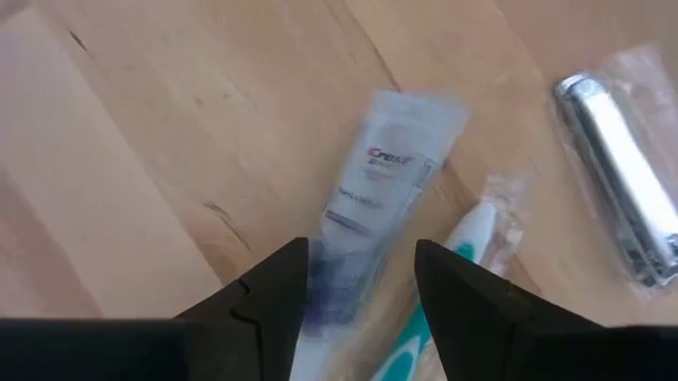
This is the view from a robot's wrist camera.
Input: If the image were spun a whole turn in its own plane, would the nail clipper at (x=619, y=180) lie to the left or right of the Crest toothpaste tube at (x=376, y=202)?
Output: Right.
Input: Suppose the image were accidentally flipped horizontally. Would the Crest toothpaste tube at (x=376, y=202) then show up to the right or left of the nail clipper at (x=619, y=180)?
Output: Right.
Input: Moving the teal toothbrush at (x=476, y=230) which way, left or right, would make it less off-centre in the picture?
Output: Left.
